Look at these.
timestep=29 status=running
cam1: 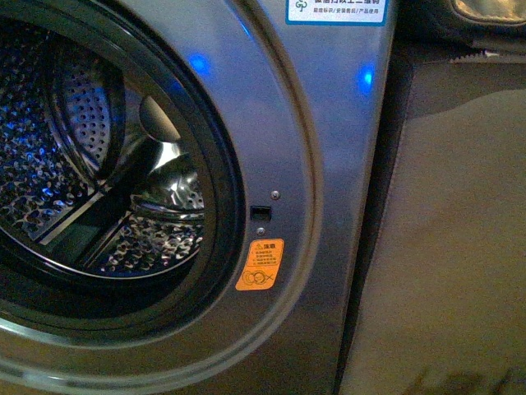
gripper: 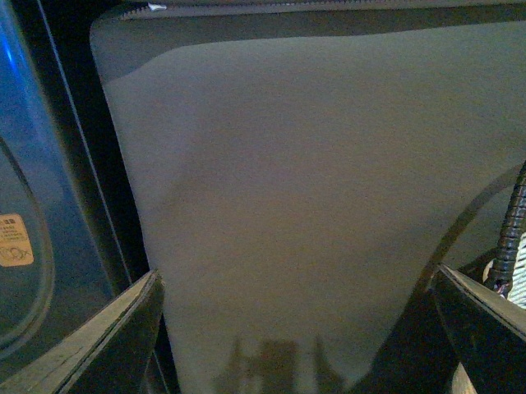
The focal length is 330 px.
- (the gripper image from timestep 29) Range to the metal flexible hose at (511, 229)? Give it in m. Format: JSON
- {"result_m": 0.19}
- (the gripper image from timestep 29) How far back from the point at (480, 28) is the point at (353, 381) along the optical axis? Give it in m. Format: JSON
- {"result_m": 0.18}
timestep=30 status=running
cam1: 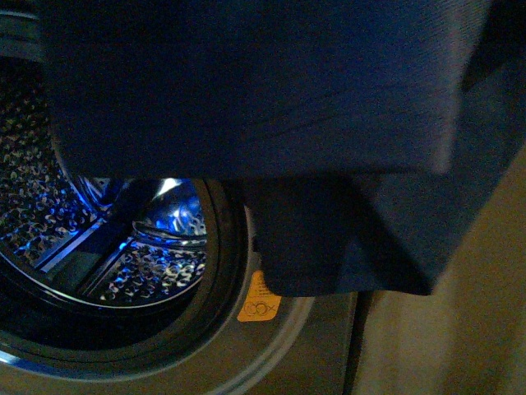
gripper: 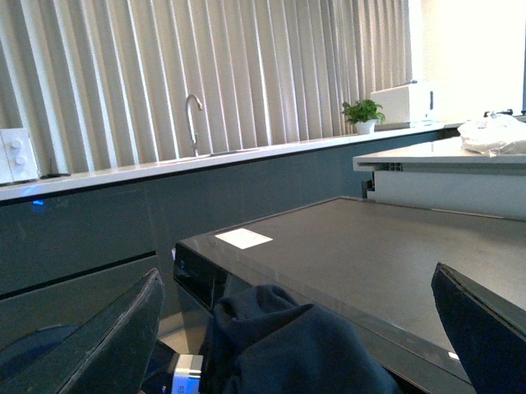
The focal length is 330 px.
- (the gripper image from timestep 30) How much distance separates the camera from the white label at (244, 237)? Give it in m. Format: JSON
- {"result_m": 0.70}
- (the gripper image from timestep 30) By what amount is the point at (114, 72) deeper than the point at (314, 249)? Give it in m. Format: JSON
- {"result_m": 1.32}
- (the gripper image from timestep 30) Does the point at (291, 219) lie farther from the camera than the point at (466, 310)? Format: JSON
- {"result": true}
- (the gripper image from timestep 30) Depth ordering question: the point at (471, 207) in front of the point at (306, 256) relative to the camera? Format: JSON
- {"result": false}
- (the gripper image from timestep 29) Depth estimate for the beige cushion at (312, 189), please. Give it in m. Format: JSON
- {"result_m": 0.27}
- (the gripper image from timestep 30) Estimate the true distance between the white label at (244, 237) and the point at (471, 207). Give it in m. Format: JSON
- {"result_m": 0.51}
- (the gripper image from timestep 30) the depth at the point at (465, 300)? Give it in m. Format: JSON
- {"result_m": 0.08}
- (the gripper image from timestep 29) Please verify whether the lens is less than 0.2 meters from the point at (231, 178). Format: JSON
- {"result": false}
